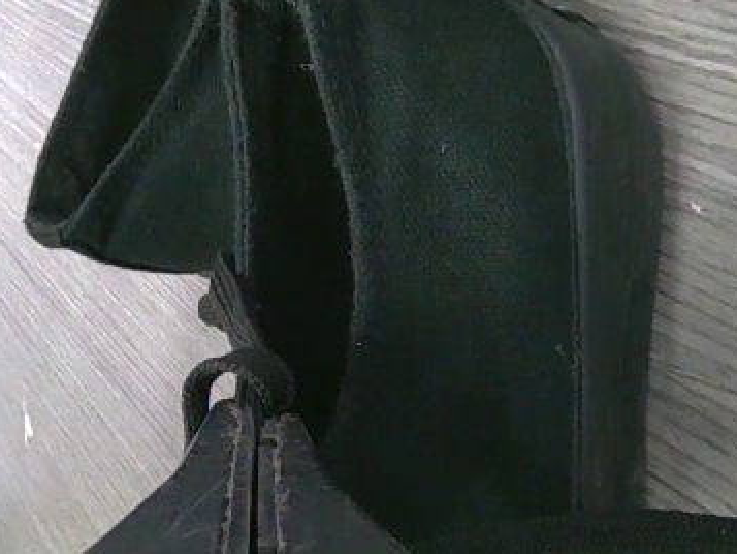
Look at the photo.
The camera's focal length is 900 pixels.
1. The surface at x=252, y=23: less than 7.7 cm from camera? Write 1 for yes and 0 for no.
0
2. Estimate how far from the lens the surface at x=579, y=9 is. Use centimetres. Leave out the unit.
19.0
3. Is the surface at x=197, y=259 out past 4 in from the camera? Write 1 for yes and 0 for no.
1
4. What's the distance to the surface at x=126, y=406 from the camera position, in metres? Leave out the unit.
0.324
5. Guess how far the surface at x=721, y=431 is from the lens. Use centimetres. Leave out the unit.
16.5
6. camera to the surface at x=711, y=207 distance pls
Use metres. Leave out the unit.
0.169
